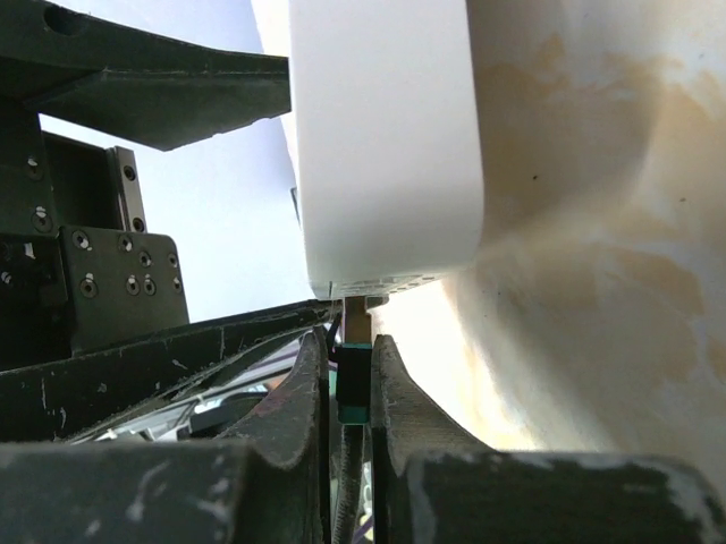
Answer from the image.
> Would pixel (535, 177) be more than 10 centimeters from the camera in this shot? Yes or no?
no
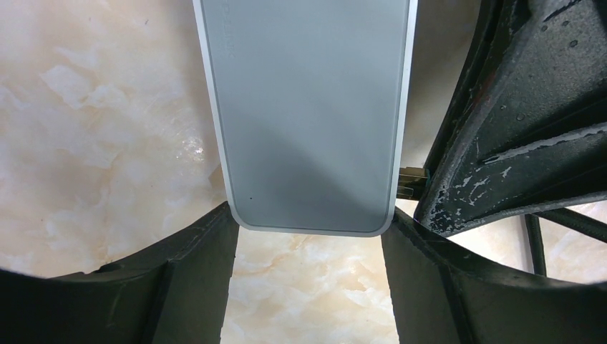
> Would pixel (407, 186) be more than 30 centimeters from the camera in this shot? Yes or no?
no
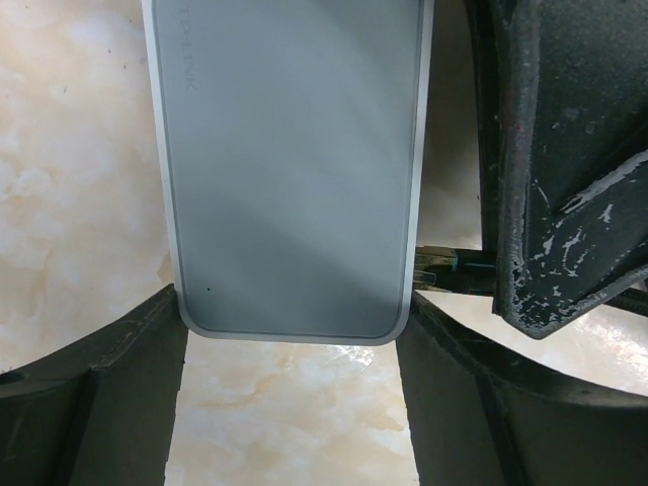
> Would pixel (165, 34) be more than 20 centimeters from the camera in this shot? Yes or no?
no
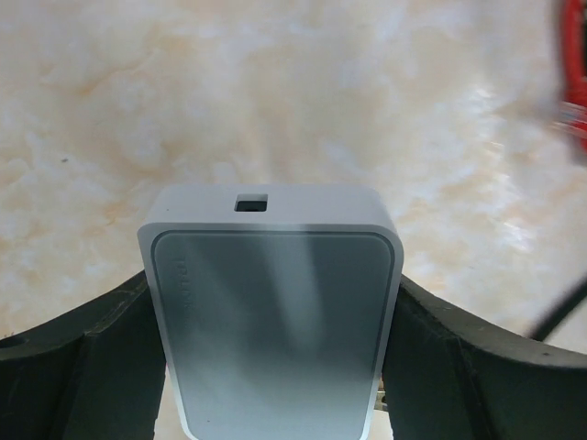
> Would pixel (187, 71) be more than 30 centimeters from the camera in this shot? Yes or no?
no
